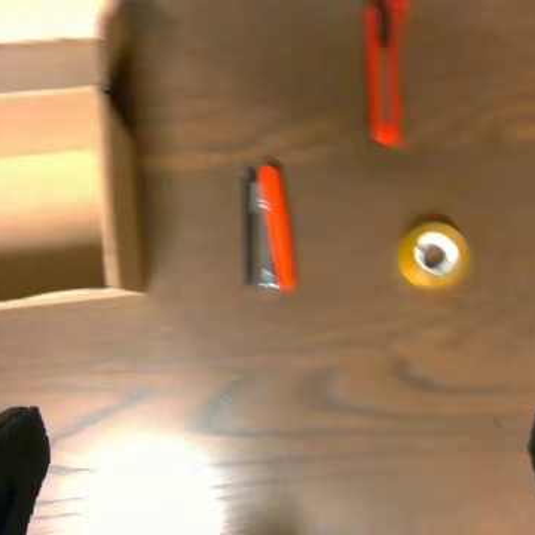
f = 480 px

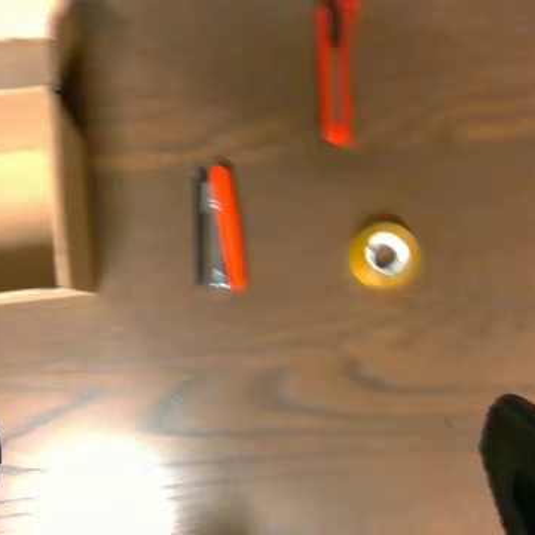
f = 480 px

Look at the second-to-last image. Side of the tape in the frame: right.
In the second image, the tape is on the right.
